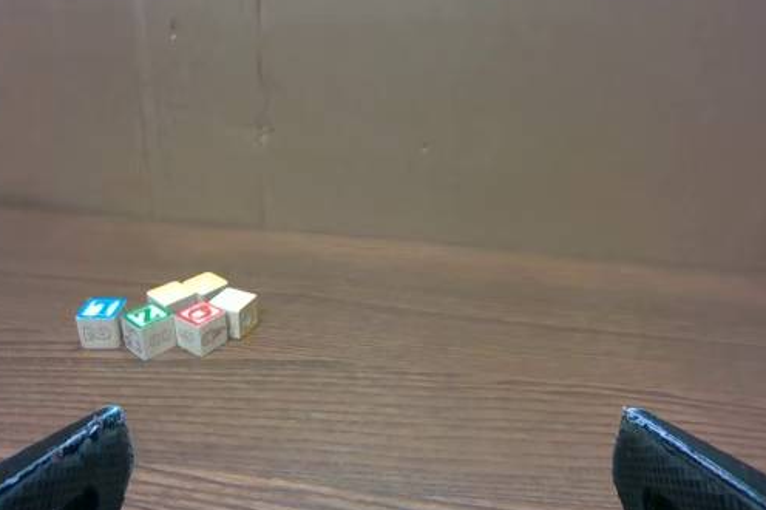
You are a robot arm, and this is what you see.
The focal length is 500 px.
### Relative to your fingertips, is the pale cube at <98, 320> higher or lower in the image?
In the image, the pale cube at <98, 320> appears higher than the fingertips.

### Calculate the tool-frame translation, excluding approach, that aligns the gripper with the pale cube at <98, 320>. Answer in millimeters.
It's 216 mm left and 142 mm down.

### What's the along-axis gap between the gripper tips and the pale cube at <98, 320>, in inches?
Around 10.3 in forward.

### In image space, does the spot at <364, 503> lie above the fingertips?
No.

